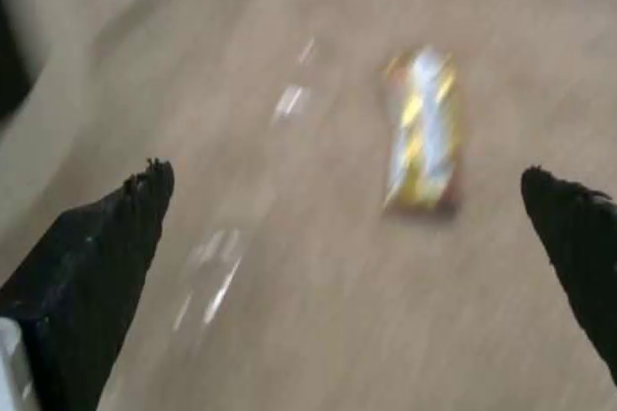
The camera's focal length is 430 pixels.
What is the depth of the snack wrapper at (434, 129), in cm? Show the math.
Actual size ≈ 8.1 cm
Edge pixels: (391, 129), (461, 129)
Size in pixels = 461 − 391 = 70 px
Distance = focal length × actual size / size in pixels = 430 × 8.1 / 70 = 49.8 cm
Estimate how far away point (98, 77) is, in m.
0.550
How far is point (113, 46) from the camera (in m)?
0.584
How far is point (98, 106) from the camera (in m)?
0.520
